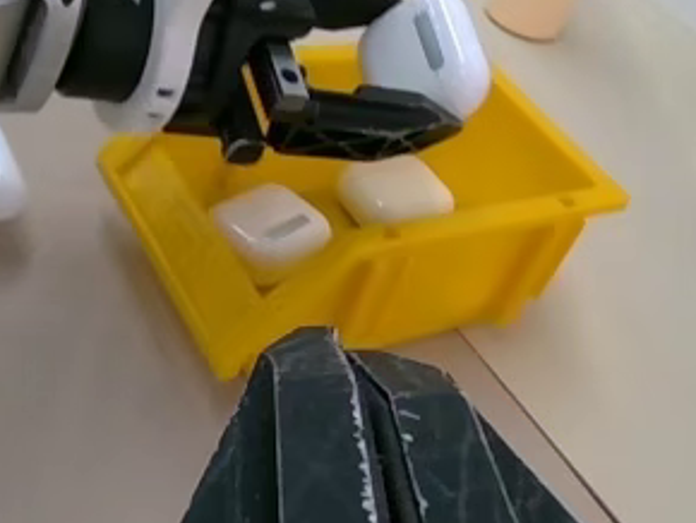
Is the surface at 656,46 nearer to the camera than the surface at 495,183, or the other way round?
surface at 495,183

Let me know the depth of the surface at 193,159. In cm, please. Number only.
37.6

Of the surface at 250,202 and the surface at 349,495, is the latter farther from the camera? (Y/N)
N

